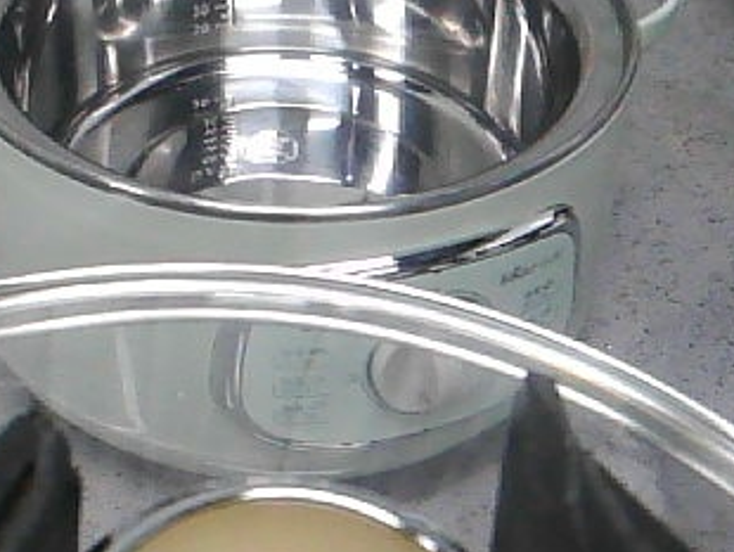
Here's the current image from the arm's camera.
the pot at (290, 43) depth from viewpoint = 50.3 centimeters
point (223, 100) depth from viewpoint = 50.5 centimeters
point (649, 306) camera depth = 49.0 centimeters
